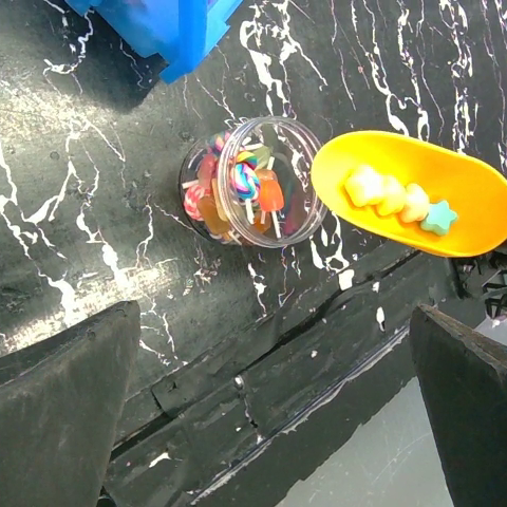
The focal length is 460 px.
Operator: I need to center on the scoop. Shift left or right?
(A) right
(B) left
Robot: A
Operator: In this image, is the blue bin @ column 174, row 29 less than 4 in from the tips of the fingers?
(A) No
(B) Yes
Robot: A
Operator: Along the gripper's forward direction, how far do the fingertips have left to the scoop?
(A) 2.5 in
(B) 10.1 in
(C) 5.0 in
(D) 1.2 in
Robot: C
